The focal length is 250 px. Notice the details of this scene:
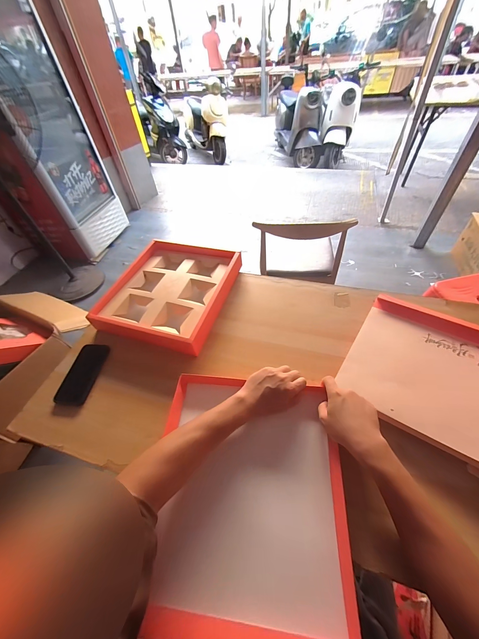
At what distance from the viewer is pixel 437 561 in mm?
311

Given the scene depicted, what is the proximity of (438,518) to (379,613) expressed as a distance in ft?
0.89

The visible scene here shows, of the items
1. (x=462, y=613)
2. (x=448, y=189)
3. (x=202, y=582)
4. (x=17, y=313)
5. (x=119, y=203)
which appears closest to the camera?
(x=462, y=613)

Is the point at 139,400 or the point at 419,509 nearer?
the point at 419,509

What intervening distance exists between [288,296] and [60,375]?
2.071 feet

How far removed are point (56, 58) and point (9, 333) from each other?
206.4 centimetres

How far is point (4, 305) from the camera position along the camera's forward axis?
135.1 centimetres

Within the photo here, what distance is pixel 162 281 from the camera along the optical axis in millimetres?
745

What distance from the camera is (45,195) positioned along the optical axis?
80.01 inches

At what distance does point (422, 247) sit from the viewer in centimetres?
200.6

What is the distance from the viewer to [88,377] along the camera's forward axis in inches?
23.73

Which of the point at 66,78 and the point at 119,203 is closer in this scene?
the point at 66,78

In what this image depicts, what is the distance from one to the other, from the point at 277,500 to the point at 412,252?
7.328ft

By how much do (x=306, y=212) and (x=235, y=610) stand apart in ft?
9.27

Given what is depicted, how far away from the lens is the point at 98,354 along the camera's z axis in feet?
2.10

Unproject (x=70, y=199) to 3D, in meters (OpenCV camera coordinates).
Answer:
(-1.365, -0.964, 1.981)

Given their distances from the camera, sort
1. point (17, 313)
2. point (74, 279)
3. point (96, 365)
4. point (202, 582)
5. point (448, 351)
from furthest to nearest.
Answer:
point (74, 279), point (17, 313), point (96, 365), point (448, 351), point (202, 582)

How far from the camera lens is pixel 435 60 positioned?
1.54m

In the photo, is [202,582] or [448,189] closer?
[202,582]

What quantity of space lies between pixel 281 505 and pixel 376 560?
0.15m

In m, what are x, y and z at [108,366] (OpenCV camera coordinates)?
(-0.330, 0.119, 0.616)

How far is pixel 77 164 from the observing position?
6.608ft

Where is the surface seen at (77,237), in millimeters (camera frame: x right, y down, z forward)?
(-1397, -704, 2116)
